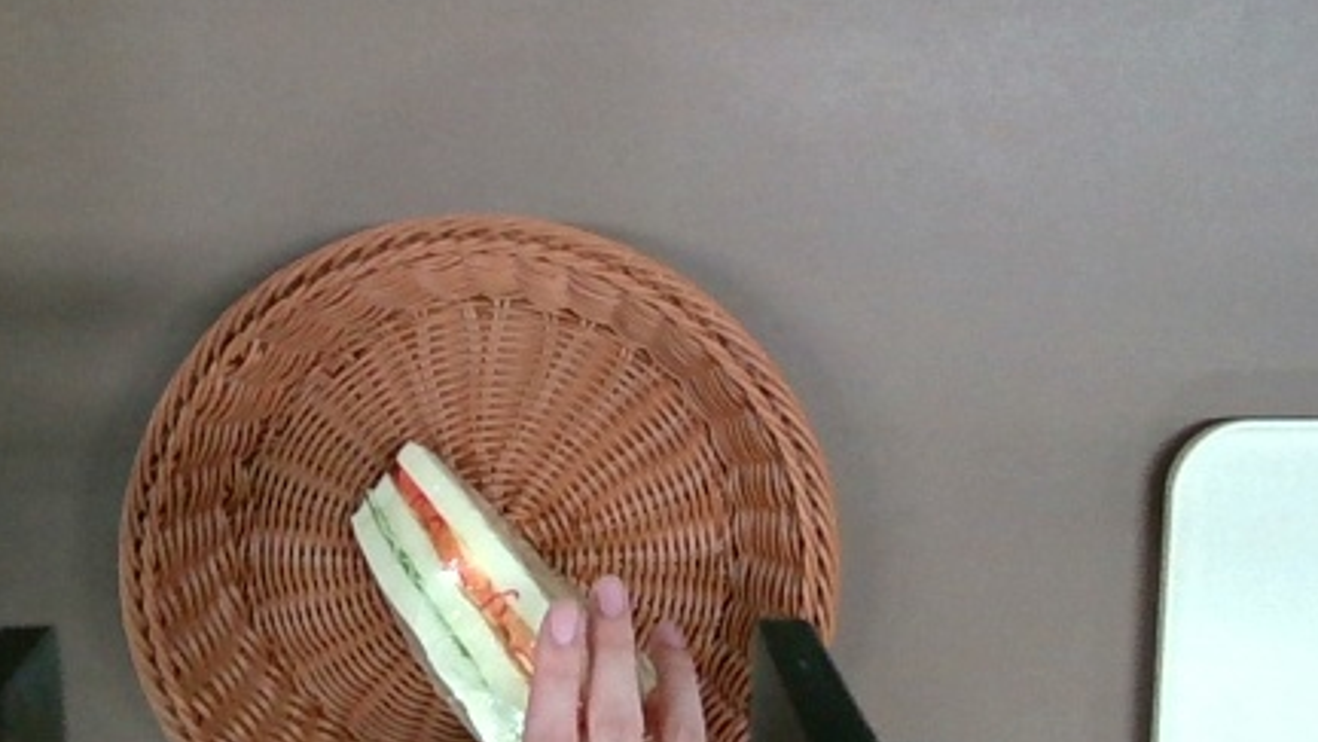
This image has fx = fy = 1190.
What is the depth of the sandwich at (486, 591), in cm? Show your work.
Actual size ~ 5.8 cm
Edge pixels: (416, 651), (532, 552)
Size in the image = sqrt((532 - 416)**2 + (651 - 552)**2) = 153 px
Depth = focal length * actual size / size in the image = 1190 * 5.8 / 153 = 45.1 cm
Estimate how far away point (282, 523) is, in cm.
52.2
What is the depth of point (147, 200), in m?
0.523
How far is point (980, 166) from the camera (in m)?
0.513
